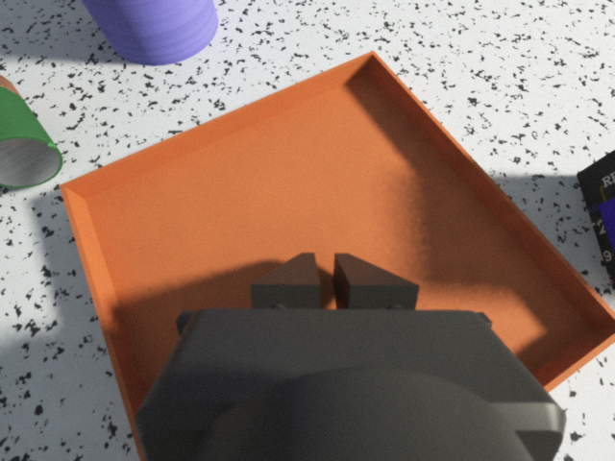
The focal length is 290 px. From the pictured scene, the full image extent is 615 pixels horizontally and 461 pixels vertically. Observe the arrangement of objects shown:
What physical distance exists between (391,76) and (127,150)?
0.519 ft

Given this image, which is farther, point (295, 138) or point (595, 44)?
point (595, 44)

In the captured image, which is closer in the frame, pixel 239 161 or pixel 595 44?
pixel 239 161

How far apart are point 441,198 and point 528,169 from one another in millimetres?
56

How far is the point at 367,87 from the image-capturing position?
7.15 inches

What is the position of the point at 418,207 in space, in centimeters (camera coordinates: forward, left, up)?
(15.2, -5.7, 1.2)

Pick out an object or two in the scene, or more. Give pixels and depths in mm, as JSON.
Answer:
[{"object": "battery", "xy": [24, 143], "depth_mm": 142}, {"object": "tray", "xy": [323, 199], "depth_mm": 154}]

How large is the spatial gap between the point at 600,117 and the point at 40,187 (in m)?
0.325

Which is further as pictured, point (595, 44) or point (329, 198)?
point (595, 44)

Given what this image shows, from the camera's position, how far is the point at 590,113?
0.579 ft

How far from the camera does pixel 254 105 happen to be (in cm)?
16.0

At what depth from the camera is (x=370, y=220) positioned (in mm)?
149

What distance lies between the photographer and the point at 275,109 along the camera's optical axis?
0.170 metres

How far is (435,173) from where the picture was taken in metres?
0.159

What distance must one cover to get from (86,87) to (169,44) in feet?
0.200

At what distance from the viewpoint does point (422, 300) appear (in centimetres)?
13.5

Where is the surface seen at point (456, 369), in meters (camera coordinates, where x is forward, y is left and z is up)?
(0.062, -0.032, -0.029)

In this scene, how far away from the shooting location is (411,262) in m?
0.141
